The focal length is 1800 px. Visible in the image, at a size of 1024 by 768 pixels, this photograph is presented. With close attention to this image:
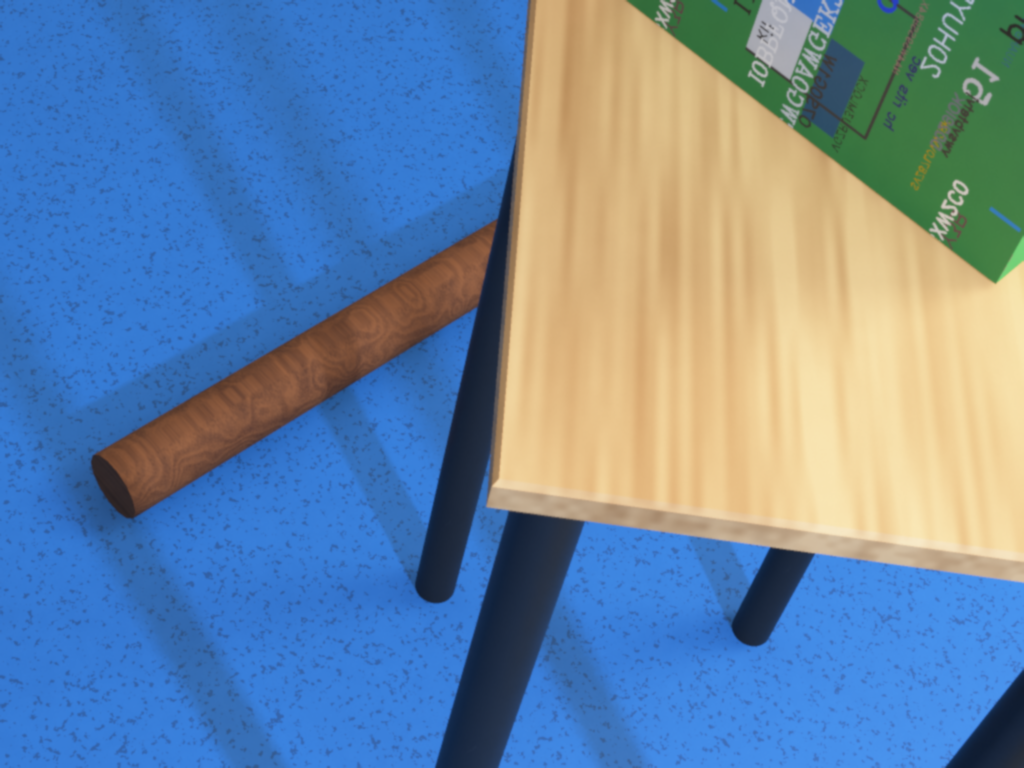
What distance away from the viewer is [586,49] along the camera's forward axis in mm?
355

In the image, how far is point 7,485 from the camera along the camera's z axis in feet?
2.00

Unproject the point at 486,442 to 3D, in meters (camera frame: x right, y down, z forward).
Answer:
(-0.008, 0.017, 0.536)

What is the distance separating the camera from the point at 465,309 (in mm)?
671

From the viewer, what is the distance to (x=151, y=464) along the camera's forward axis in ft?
1.95

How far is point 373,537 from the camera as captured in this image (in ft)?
2.03

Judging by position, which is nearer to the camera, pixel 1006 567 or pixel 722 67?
pixel 1006 567

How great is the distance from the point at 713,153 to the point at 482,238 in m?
0.34

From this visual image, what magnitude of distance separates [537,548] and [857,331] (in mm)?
69

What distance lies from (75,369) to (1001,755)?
380 millimetres

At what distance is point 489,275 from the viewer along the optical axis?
48.0 centimetres

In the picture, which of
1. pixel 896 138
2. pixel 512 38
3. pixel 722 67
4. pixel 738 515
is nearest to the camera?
pixel 738 515

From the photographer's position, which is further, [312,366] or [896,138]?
[312,366]

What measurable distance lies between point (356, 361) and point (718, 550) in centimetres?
14.5

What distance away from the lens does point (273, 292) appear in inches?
26.70

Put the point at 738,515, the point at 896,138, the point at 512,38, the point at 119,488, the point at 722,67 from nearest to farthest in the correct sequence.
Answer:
the point at 738,515 < the point at 896,138 < the point at 722,67 < the point at 119,488 < the point at 512,38

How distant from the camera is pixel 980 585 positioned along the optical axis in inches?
25.53

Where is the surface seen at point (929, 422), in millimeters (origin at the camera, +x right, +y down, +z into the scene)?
(72, 7, 310)

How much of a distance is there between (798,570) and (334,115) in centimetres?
28.7

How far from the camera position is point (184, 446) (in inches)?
23.68

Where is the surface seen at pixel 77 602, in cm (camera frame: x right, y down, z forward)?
(-14.1, 7.1, 58.7)

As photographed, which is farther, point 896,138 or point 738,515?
point 896,138

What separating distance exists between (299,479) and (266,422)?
24 mm
